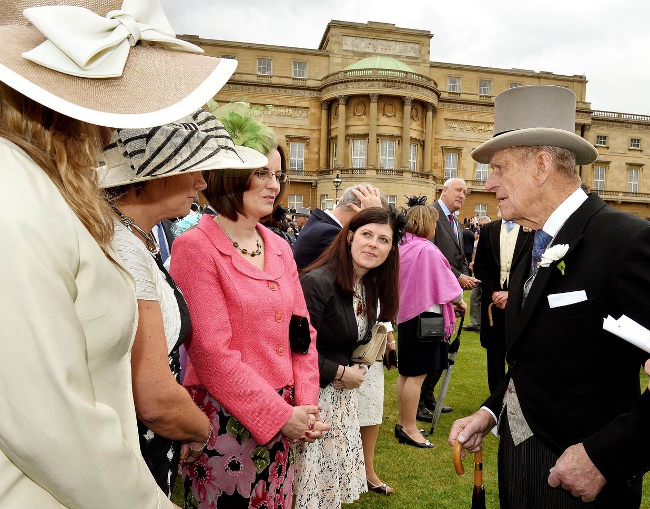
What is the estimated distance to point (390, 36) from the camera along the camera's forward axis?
123ft

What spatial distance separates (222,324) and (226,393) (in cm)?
30

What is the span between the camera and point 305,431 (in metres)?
2.23

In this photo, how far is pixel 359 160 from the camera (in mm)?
33947

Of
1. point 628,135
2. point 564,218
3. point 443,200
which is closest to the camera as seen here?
point 564,218

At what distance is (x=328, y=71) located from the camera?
37540mm

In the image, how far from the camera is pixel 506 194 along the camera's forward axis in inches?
88.1

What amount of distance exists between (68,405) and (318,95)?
36.0m

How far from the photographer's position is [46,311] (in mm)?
806

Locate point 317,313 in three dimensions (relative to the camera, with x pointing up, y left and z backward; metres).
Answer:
(-0.37, 0.04, -2.96)

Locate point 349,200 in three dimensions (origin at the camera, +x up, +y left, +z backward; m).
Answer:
(0.51, -0.23, -4.42)

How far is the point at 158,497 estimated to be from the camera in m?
1.06

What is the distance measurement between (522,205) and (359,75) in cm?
3282

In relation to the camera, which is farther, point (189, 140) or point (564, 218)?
point (564, 218)

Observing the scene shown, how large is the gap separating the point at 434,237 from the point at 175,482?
13.9 ft

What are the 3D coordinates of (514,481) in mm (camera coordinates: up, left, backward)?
(-984, -820, -2048)

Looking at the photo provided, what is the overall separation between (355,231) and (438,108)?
117 feet

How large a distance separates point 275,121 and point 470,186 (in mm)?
15264

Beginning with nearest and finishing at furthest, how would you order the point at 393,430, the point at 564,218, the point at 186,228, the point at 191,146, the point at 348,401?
the point at 191,146, the point at 564,218, the point at 348,401, the point at 186,228, the point at 393,430

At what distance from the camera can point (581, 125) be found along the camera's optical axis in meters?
38.6

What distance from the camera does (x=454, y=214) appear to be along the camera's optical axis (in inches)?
291

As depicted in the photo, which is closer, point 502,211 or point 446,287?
point 502,211

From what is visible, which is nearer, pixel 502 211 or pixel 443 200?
pixel 502 211
